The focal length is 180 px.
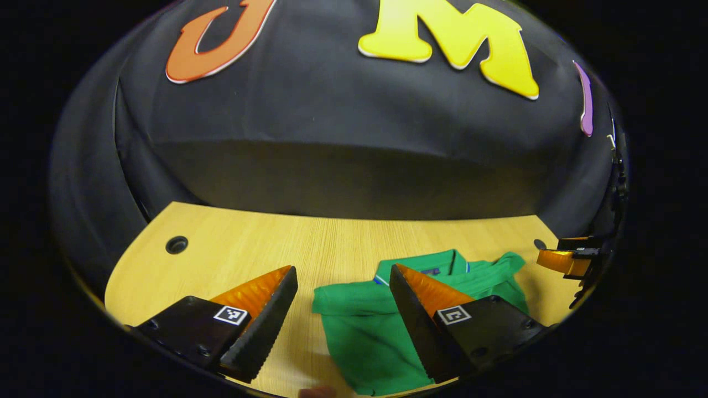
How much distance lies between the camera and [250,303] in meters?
0.08

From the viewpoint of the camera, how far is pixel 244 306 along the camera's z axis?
74 millimetres

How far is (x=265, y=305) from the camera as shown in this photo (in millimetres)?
82
